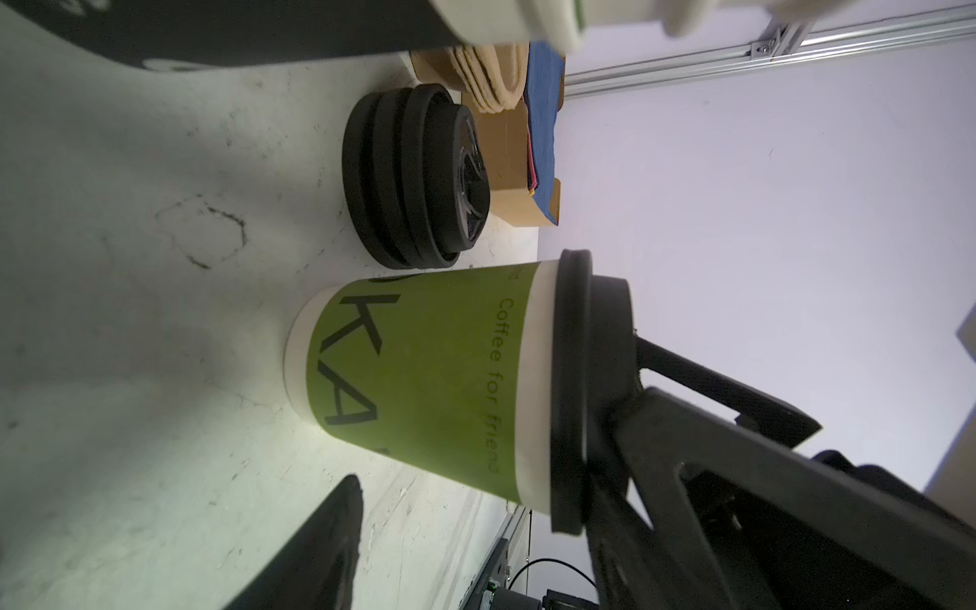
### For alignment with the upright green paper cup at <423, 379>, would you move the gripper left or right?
Left

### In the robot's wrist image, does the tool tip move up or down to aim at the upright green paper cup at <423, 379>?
Up

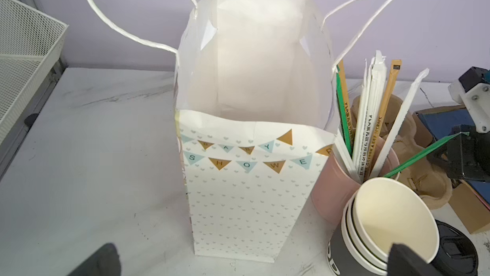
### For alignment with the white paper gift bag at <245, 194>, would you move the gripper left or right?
Left

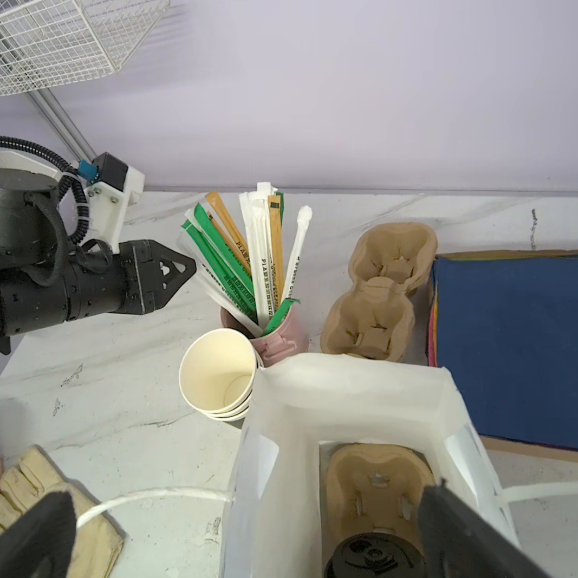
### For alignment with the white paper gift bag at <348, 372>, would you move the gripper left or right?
Right

